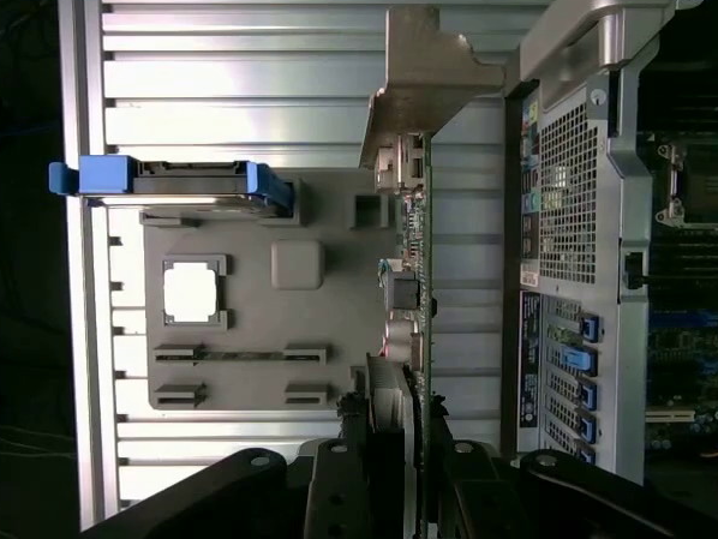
### Please tell me the depth of the spot at pixel x=438, y=232 as seen from the camera. Round it.
41 cm.

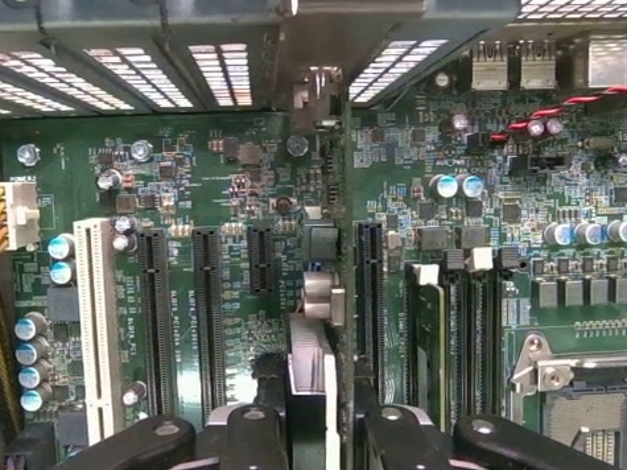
### Please tell me the depth of the green motherboard at x=502, y=229 as seen from the camera. Round it.
21 cm.

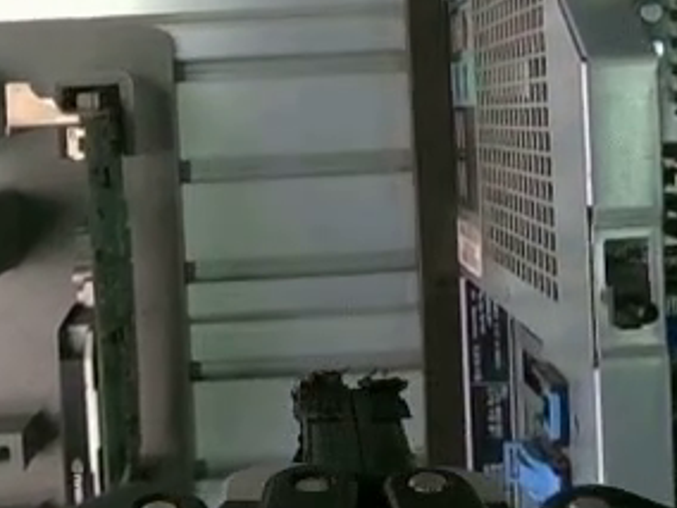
### Please tell me the depth of the gpu at x=106, y=299 as seen from the camera. Round it.
30 cm.

